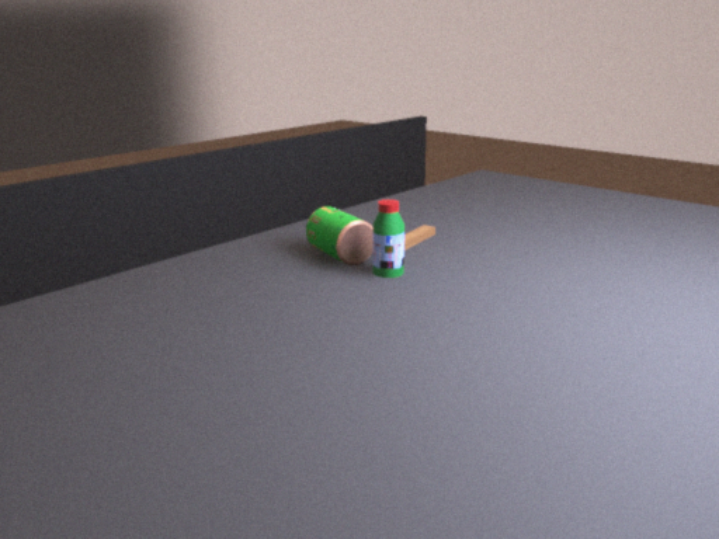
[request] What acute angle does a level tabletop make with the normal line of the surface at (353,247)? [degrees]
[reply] 0
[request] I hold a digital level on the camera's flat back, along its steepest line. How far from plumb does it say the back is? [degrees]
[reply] 20
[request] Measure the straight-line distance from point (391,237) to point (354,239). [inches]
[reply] 3.1
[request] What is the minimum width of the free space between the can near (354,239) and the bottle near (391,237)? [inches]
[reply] 1.1
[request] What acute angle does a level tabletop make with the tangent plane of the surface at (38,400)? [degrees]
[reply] 0
